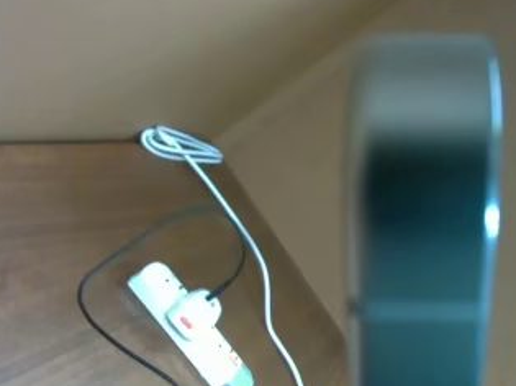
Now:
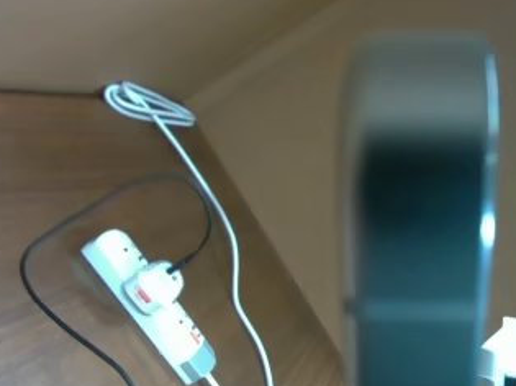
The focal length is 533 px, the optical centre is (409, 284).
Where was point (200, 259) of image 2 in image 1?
[235, 287]
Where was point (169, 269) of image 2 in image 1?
[207, 296]
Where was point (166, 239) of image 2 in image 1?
[203, 269]
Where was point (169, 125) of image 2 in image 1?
[200, 163]
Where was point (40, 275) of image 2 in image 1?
[94, 304]
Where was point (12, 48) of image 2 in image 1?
[63, 103]
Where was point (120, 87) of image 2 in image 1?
[155, 131]
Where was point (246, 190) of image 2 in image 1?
[273, 220]
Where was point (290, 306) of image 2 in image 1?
[320, 329]
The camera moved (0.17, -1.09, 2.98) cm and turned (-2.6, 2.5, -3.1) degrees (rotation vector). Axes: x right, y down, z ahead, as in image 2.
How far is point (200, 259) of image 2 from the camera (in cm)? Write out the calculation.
Same point in image 1: (235, 287)
Lens distortion: small
Corrected for the turn = (235, 287) rotated by (2.6, -2.5, 3.1) degrees = (209, 252)
Disparity in x = 209 - 200 = 9 px, too small to triangulate
Depth by eye ≈ 79.5 cm
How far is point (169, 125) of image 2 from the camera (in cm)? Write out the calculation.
Same point in image 1: (200, 163)
Lens distortion: small
Corrected for the turn = (200, 163) rotated by (2.6, -2.5, 3.1) degrees = (178, 123)
Disparity in x = 178 - 169 = 9 px, too small to triangulate
Depth by eye ≈ 88.0 cm
